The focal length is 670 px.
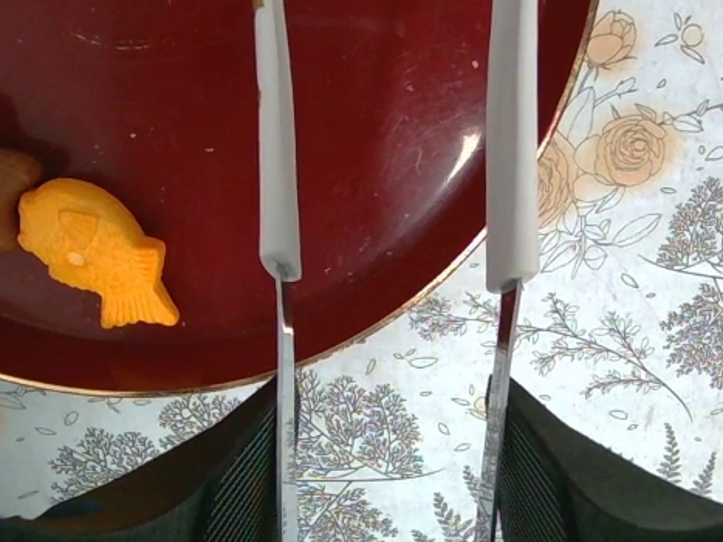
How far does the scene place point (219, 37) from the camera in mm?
227

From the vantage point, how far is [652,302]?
25.8cm

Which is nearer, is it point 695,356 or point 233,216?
point 233,216

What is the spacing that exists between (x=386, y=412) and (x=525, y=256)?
0.538ft

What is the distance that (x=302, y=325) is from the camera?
247mm

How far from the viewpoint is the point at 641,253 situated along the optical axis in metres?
0.252

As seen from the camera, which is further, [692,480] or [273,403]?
[692,480]

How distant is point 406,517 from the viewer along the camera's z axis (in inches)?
11.27

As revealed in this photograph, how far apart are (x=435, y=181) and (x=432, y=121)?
0.070 ft

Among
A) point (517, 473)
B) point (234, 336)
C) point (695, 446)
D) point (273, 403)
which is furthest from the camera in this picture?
point (695, 446)

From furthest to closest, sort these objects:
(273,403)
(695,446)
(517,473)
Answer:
(695,446), (273,403), (517,473)

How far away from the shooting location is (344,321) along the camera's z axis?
0.781 ft

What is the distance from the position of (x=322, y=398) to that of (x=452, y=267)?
8.3 centimetres

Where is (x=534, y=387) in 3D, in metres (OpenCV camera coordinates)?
(0.072, 0.048, 0.269)

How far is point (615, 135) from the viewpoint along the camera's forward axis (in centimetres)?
24.0

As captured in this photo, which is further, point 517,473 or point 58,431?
point 58,431

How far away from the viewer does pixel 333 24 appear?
0.226m

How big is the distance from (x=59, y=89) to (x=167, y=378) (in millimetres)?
105

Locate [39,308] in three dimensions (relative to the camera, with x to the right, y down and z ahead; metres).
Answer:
(-0.118, 0.014, 0.253)

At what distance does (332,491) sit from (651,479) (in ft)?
0.708

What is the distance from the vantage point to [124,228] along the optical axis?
230mm

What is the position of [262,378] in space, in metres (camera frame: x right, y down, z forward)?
(-0.034, 0.038, 0.236)

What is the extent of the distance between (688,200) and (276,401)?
19.4 cm
